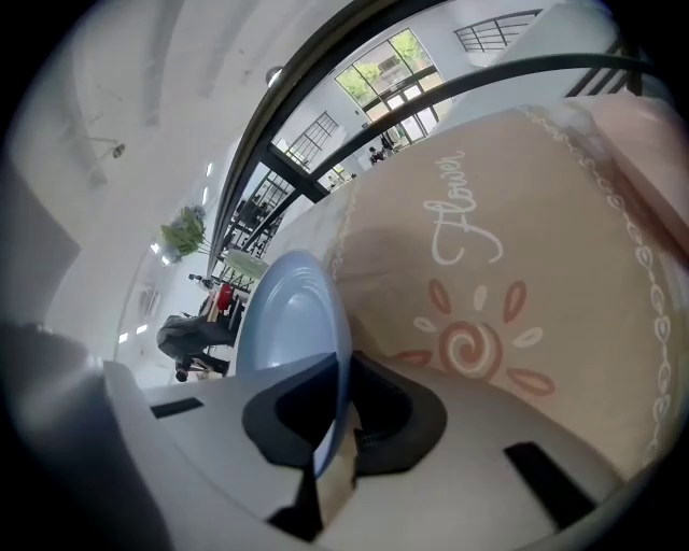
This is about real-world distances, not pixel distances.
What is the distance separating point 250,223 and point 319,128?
463.9 centimetres

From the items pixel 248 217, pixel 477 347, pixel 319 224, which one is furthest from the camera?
pixel 248 217

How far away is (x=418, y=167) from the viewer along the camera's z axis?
19.9 cm

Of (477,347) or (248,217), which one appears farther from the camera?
(248,217)

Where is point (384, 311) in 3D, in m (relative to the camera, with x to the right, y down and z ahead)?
(0.035, 0.036, 0.151)

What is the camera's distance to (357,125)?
217.61 inches

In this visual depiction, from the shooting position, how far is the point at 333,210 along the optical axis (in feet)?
1.045

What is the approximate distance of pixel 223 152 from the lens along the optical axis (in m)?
2.869

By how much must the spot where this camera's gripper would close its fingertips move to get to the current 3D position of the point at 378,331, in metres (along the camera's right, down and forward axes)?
(0.036, 0.001, 0.040)

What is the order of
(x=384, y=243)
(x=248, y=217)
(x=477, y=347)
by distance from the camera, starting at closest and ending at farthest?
(x=477, y=347) < (x=384, y=243) < (x=248, y=217)

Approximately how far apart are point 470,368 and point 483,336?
0.024 metres

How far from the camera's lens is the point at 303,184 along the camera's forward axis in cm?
49.2

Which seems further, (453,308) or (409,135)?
(409,135)

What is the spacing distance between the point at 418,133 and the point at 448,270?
30.078ft

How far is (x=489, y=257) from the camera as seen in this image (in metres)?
0.103

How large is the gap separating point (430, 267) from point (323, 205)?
1.019 ft

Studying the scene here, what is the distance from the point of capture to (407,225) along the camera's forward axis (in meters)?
0.173

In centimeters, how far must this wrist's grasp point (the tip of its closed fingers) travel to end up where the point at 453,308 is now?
9.2

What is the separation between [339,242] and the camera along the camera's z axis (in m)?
0.252

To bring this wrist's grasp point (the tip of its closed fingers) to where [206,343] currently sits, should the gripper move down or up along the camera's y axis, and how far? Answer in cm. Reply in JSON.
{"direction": "down", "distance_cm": 51.3}

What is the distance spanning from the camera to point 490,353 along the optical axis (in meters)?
0.081

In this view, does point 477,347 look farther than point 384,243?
No

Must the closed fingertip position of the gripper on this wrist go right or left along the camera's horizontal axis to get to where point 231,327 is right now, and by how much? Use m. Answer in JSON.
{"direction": "left", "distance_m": 0.856}

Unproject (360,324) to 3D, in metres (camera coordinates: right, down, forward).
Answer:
(0.013, 0.052, 0.164)

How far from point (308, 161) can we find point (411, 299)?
18.988ft

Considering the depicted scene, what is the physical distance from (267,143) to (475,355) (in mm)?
592

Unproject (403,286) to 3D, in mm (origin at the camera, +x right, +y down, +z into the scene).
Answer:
(52, 12, 149)
